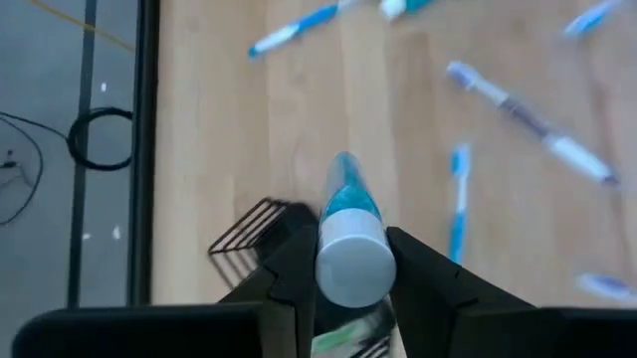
### Am I right that the white cap near column 354, row 258 is wider than 0.008 m? (Y/N)
Y

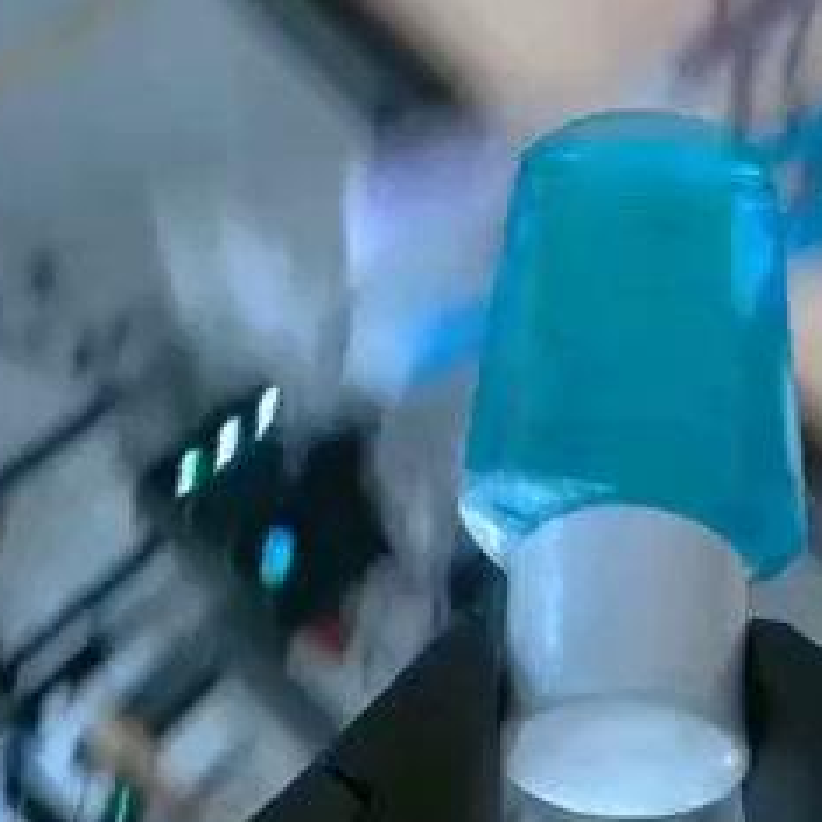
### Am I right that the blue bottle is wider than 0.05 m? (Y/N)
N

